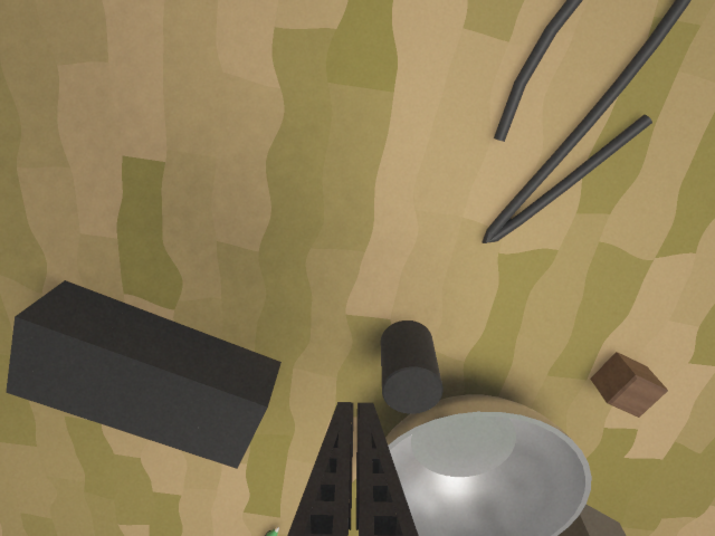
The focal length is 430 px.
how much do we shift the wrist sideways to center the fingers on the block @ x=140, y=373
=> 10.8 centimeters left
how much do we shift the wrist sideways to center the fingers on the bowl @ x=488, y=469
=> 8.6 centimeters right
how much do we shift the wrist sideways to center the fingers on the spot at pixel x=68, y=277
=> 15.6 centimeters left
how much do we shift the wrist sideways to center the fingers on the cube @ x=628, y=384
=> 14.2 centimeters right
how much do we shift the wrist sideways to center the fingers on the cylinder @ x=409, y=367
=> 2.4 centimeters right
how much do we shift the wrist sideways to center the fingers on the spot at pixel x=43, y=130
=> 14.5 centimeters left
